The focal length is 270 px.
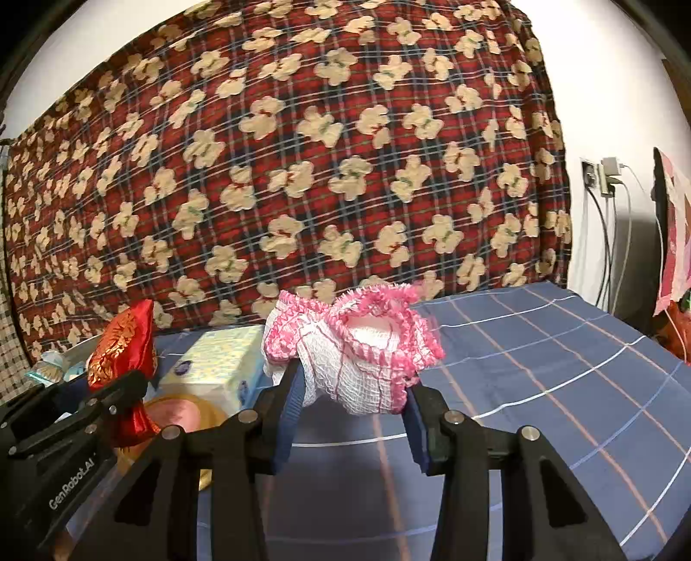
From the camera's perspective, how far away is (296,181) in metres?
0.391

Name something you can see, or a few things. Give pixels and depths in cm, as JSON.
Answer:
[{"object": "gold lid", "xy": [185, 414], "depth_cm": 17.4}, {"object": "blue checked table", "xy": [540, 367], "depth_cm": 24.3}, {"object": "tissue pack", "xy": [216, 367], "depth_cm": 24.2}, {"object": "red pouch", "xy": [123, 349], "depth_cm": 11.9}]

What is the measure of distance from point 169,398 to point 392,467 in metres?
0.204

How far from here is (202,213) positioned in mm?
382

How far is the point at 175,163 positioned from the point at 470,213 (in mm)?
533

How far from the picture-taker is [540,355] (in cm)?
26.5

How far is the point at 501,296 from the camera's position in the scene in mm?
455

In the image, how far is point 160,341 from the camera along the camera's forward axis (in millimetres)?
440

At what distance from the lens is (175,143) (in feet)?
1.076

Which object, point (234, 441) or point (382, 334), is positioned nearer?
point (234, 441)

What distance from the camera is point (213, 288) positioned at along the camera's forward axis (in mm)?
435

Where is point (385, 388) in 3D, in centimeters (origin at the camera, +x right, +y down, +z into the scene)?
(1.4, 3.4, 9.3)

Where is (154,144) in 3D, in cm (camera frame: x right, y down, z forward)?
(-35.0, -27.6, 32.3)

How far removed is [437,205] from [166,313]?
557 millimetres

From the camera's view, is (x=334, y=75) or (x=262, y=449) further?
(x=334, y=75)

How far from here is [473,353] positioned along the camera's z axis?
30.3 centimetres

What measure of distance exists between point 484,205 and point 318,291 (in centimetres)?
35.0

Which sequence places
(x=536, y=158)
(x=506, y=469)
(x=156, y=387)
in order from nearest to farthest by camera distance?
(x=506, y=469) < (x=156, y=387) < (x=536, y=158)
